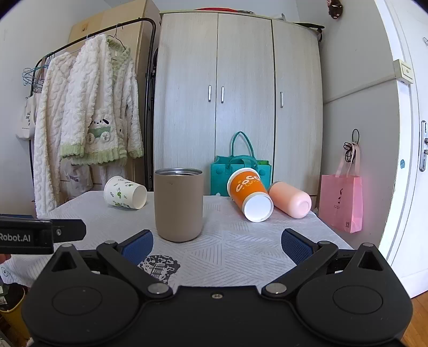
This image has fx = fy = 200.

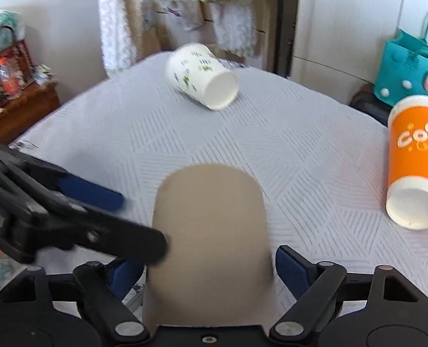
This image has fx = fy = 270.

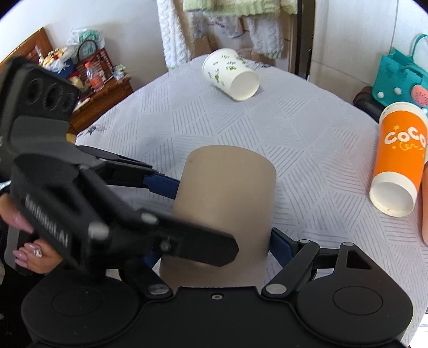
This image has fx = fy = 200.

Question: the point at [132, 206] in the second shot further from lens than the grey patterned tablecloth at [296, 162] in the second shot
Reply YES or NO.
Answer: NO

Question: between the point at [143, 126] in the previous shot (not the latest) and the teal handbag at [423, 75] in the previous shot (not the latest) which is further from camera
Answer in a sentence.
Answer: Between the point at [143, 126] in the previous shot (not the latest) and the teal handbag at [423, 75] in the previous shot (not the latest), the object deeper in the scene is the teal handbag at [423, 75] in the previous shot (not the latest).

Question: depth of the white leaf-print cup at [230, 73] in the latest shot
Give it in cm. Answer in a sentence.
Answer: The range from the camera to the white leaf-print cup at [230, 73] in the latest shot is 24.9 centimeters.

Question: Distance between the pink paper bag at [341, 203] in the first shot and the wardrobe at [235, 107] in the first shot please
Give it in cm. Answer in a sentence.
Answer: The vector from the pink paper bag at [341, 203] in the first shot to the wardrobe at [235, 107] in the first shot has a length of 76.4 centimeters.

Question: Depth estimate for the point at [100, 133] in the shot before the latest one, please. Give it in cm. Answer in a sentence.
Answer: The distance between the lens and the point at [100, 133] in the shot before the latest one is 30.9 centimeters.

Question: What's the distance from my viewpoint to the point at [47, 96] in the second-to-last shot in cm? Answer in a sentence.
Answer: The distance from the camera to the point at [47, 96] in the second-to-last shot is 87.7 centimeters.

